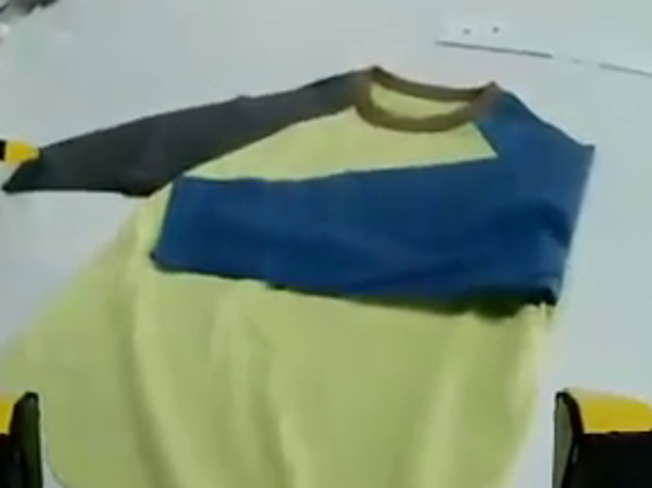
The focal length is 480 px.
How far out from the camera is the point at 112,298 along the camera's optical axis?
35.1 cm

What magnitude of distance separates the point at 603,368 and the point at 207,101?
467mm

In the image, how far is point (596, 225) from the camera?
28.9cm

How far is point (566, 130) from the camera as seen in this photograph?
35.1 centimetres

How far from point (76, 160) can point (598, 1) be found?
26.14 inches

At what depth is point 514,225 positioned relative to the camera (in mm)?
296

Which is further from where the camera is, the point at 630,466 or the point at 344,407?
the point at 344,407

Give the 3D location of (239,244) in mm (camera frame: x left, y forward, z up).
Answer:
(64, 354, 0)

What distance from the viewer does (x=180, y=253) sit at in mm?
362

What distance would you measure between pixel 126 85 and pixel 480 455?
0.626m

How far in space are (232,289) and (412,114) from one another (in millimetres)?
213

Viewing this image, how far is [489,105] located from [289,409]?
0.287 m

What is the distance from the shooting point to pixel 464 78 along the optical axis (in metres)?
0.426

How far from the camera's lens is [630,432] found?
0.082 metres

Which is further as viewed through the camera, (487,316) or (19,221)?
(19,221)

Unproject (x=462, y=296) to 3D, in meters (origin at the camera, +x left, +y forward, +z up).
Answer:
(-0.081, 0.279, -0.032)

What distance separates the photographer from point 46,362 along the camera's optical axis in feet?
1.076

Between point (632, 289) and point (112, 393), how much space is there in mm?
344

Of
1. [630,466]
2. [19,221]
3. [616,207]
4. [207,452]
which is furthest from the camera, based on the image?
[19,221]

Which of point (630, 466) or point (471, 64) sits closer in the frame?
point (630, 466)

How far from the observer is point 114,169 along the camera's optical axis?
0.475m

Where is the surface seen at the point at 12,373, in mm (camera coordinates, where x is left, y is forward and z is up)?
(255, 329, -116)

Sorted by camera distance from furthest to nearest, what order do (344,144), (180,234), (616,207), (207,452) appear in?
(344,144) > (180,234) > (616,207) > (207,452)
